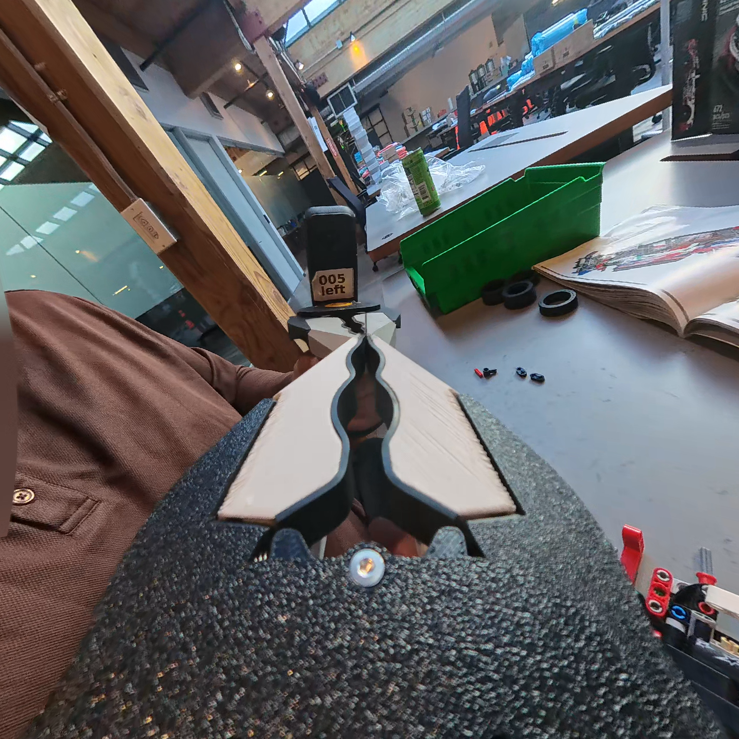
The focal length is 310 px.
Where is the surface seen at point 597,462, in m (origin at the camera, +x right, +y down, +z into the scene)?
(0.178, 0.073, 0.243)

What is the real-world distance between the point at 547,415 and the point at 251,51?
5830 mm

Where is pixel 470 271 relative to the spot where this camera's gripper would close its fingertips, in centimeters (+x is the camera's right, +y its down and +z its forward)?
(16.0, -14.2, 34.0)

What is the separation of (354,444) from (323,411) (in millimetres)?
324

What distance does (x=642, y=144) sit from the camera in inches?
27.09

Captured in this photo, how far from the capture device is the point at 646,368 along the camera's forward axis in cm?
28.2

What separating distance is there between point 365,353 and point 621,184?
75.2 cm

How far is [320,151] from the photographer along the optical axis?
462.7cm

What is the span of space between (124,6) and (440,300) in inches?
204.66

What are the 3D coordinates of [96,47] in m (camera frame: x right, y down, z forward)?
(-0.660, -0.780, 0.750)

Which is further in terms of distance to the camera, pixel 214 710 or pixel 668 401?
pixel 668 401

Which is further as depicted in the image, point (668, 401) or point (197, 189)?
point (197, 189)

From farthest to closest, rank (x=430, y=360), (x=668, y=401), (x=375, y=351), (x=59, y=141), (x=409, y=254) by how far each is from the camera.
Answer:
(x=59, y=141) → (x=409, y=254) → (x=430, y=360) → (x=668, y=401) → (x=375, y=351)

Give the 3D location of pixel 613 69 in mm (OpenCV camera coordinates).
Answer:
(1992, -2454, 2532)

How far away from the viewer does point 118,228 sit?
98.50 inches

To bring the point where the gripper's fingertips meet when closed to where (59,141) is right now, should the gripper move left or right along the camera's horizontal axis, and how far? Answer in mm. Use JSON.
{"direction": "left", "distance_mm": 726}

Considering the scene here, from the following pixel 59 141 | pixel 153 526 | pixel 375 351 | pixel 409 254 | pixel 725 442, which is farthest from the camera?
pixel 59 141

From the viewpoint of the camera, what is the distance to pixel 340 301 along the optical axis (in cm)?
30.3

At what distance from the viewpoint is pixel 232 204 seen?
423.8 cm

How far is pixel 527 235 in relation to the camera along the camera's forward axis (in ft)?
1.54

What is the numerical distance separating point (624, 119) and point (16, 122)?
3744 millimetres

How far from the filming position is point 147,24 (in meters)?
3.50

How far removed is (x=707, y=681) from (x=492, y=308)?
0.42 meters

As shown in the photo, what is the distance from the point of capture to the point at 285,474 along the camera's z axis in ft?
0.24

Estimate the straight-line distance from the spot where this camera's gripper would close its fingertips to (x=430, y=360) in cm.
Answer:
31.7

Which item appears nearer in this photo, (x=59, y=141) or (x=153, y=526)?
(x=153, y=526)

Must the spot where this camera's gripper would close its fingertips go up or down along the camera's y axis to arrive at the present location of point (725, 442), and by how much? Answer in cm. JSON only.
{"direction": "down", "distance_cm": 6.4}
